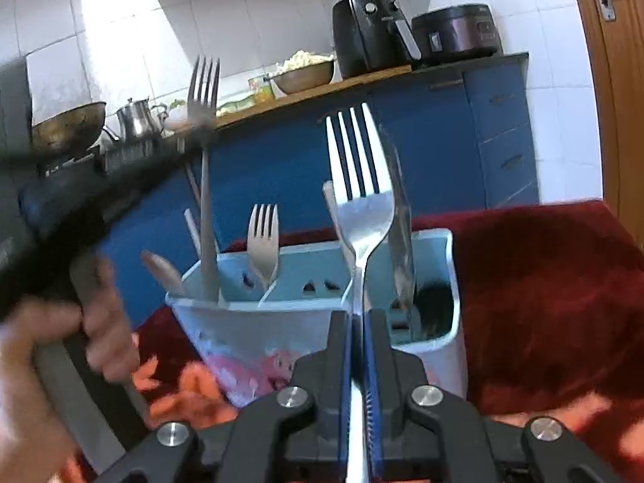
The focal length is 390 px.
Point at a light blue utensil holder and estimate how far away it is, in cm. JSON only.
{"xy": [252, 338], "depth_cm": 22.2}
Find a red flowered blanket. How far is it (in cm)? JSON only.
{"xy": [574, 327], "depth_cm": 25.1}
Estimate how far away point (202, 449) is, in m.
0.07
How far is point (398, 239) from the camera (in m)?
0.23
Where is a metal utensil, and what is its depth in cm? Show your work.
Position in the image: (262, 227)
Edges: (262, 204), (262, 286)
Span in pixels = 286 - 204 = 82 px
True span ≈ 5.9 cm
Distance from the camera = focal length × true span / span in pixels = 390 × 5.9 / 82 = 28.1 cm
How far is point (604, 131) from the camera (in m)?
1.15
